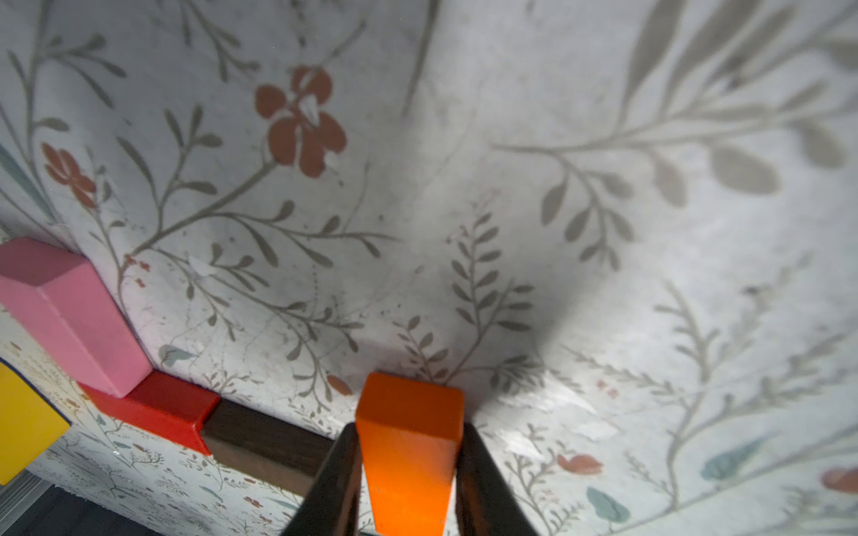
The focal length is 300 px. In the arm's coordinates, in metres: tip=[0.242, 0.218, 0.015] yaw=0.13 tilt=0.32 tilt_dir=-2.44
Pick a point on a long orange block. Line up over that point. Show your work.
Long orange block: at (409, 440)
Where the gripper would land: (418, 434)
Gap right in the image: about 0.000 m
Gap up in the image: about 0.012 m
Image right, in the arm's axes = (cos(yaw), sin(yaw)) = (cos(0.13), sin(0.13)) = (0.992, 0.130)
Image up, in the arm's axes = (-sin(yaw), cos(yaw)) = (-0.130, 0.992)
Move = gap right * image right + gap up * image up = 0.000 * (0.992, 0.130) + 0.012 * (-0.130, 0.992) = (-0.002, 0.012) m
Target = tip + move = (0.242, 0.218) + (-0.002, 0.012) = (0.240, 0.230) m
Distance to move = sqrt((-0.002)^2 + 0.012^2) = 0.012 m
Already lined up (within 0.02 m)? 0.012 < 0.02, so yes
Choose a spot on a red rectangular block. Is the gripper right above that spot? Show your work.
Red rectangular block: at (153, 408)
Where the gripper would land: (418, 434)
Gap right in the image: about -0.115 m
Gap up in the image: about -0.025 m (as if seen from straight overhead; perspective puts the point's pixel above the landing spot)
Image right, in the arm's axes = (cos(yaw), sin(yaw)) = (cos(0.13), sin(0.13)) = (0.992, 0.130)
Image up, in the arm's axes = (-sin(yaw), cos(yaw)) = (-0.130, 0.992)
Move = gap right * image right + gap up * image up = -0.115 * (0.992, 0.130) + (-0.025) * (-0.130, 0.992) = (-0.111, -0.040) m
Target = tip + move = (0.242, 0.218) + (-0.111, -0.040) = (0.131, 0.178) m
Distance to move = sqrt((-0.111)^2 + (-0.040)^2) = 0.118 m
Lined up (within 0.02 m)? 0.118 >= 0.02, so no
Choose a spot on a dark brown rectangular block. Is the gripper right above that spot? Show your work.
Dark brown rectangular block: at (265, 445)
Where the gripper would land: (418, 434)
Gap right in the image: about -0.066 m
Gap up in the image: about -0.035 m
Image right, in the arm's axes = (cos(yaw), sin(yaw)) = (cos(0.13), sin(0.13)) = (0.992, 0.130)
Image up, in the arm's axes = (-sin(yaw), cos(yaw)) = (-0.130, 0.992)
Move = gap right * image right + gap up * image up = -0.066 * (0.992, 0.130) + (-0.035) * (-0.130, 0.992) = (-0.061, -0.043) m
Target = tip + move = (0.242, 0.218) + (-0.061, -0.043) = (0.181, 0.175) m
Distance to move = sqrt((-0.061)^2 + (-0.043)^2) = 0.075 m
Lined up (within 0.02 m)? 0.075 >= 0.02, so no
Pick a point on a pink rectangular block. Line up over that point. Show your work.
Pink rectangular block: at (70, 315)
Where the gripper would land: (418, 434)
Gap right in the image: about -0.121 m
Gap up in the image: about 0.024 m
Image right, in the arm's axes = (cos(yaw), sin(yaw)) = (cos(0.13), sin(0.13)) = (0.992, 0.130)
Image up, in the arm's axes = (-sin(yaw), cos(yaw)) = (-0.130, 0.992)
Move = gap right * image right + gap up * image up = -0.121 * (0.992, 0.130) + 0.024 * (-0.130, 0.992) = (-0.123, 0.008) m
Target = tip + move = (0.242, 0.218) + (-0.123, 0.008) = (0.119, 0.226) m
Distance to move = sqrt((-0.123)^2 + 0.008^2) = 0.123 m
Already lined up (within 0.02 m)? 0.123 >= 0.02, so no
